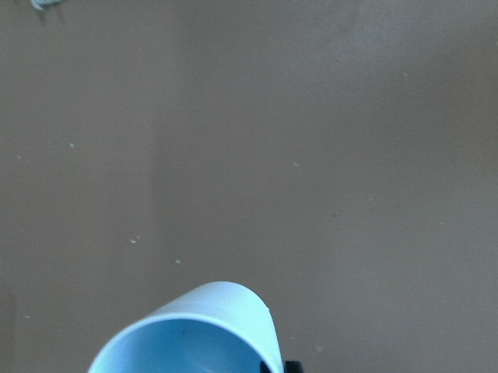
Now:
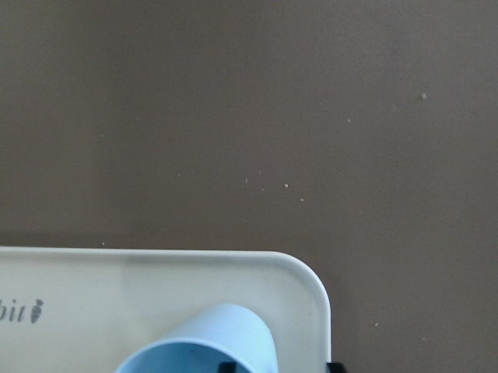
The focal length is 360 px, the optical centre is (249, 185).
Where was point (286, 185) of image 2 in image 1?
out of view
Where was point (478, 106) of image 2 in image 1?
[107, 157]
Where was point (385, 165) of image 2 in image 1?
[38, 195]
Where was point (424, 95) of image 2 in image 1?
[69, 143]
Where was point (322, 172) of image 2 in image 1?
out of view
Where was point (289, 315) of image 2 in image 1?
out of view
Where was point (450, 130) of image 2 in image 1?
[85, 172]
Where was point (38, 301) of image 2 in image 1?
out of view
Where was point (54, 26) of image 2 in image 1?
out of view
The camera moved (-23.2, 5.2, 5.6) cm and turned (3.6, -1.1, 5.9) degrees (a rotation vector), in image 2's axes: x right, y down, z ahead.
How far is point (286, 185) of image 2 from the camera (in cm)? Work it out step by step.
Match in image 1: out of view, so can't triangulate
Depth ≈ 22.3 cm
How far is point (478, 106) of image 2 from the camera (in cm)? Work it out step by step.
Match in image 1: (107, 157)
Lens distortion: small
Without the rotation = (107, 157) rotated by (-3.6, 1.1, -5.9) degrees = (114, 194)
Shift in x = 114 - 478 = -364 px
Pixels from centre = 114 - 249 = -135 px
Depth = (focal length * move right - pixels from centre * move ahead) / shift = (360 * (-23.2) - (-135) * 5.6) / (-364) = (-8352 - (-756)) / (-364) = -7596 / (-364) = 20.9 cm
